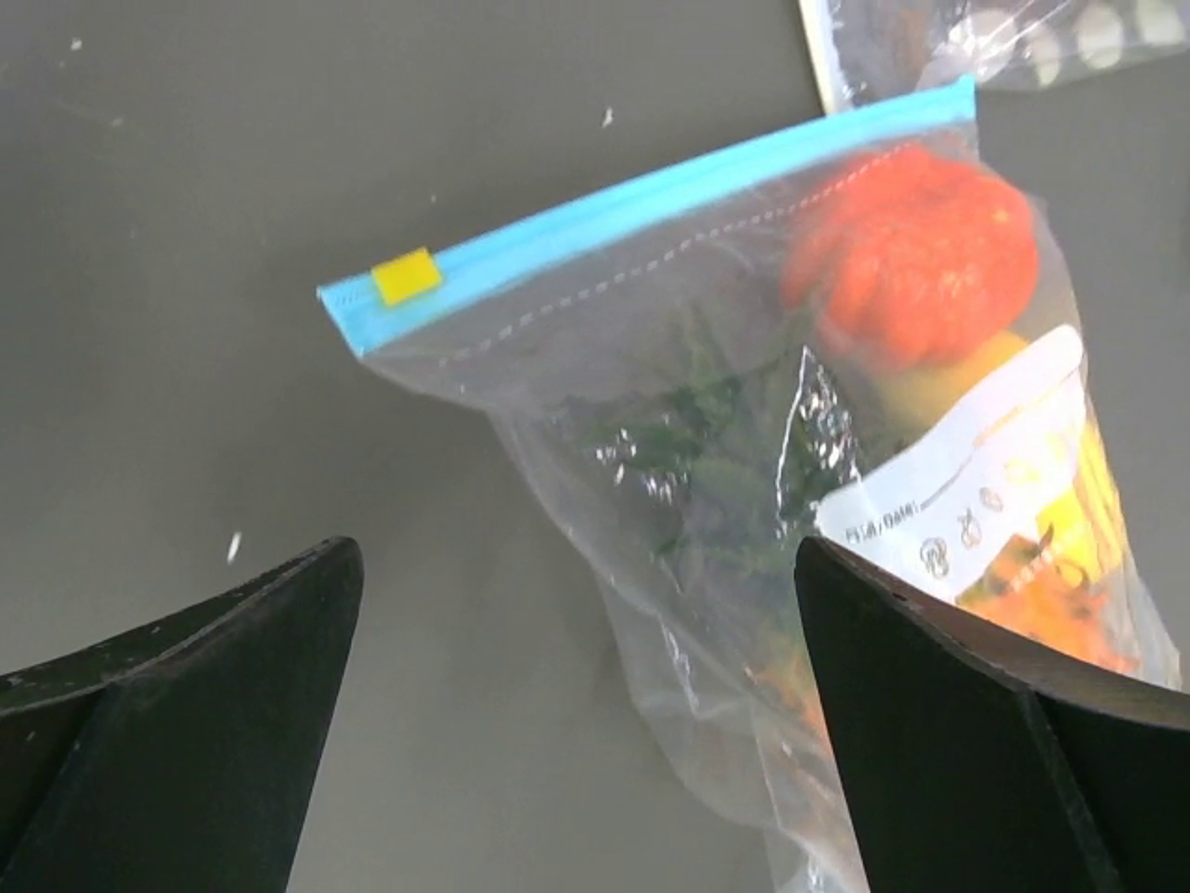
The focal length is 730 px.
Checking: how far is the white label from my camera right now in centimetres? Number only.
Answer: 18.8
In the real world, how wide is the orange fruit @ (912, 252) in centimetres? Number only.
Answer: 7.5
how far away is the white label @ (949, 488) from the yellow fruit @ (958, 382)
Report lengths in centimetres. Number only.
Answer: 4.1
